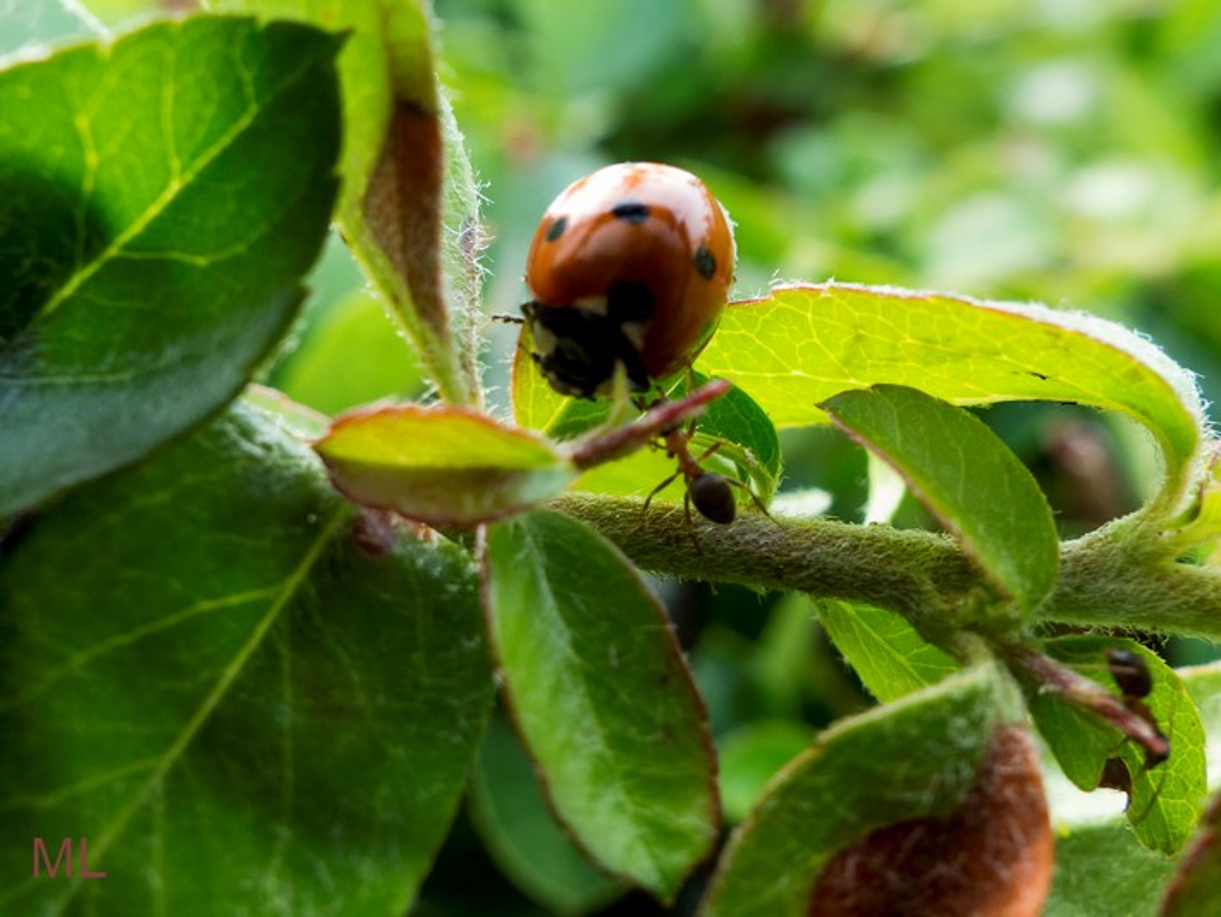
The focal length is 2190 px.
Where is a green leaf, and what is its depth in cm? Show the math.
Location: (951, 360)
Endpoints: (717, 329), (1196, 391)
Size in the image = √((1196 - 717)² + (391 - 329)²) = 483 px
Physical size ≈ 1.2 cm
Distance = focal length × physical size / size in the image = 2190 × 1.2 / 483 = 5.4 cm
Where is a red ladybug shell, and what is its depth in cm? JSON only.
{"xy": [626, 276], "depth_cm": 6.5}
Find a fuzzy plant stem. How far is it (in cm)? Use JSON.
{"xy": [960, 590], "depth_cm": 5.6}
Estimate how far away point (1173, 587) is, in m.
0.06
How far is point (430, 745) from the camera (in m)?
0.05
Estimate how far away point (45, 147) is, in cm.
4.9
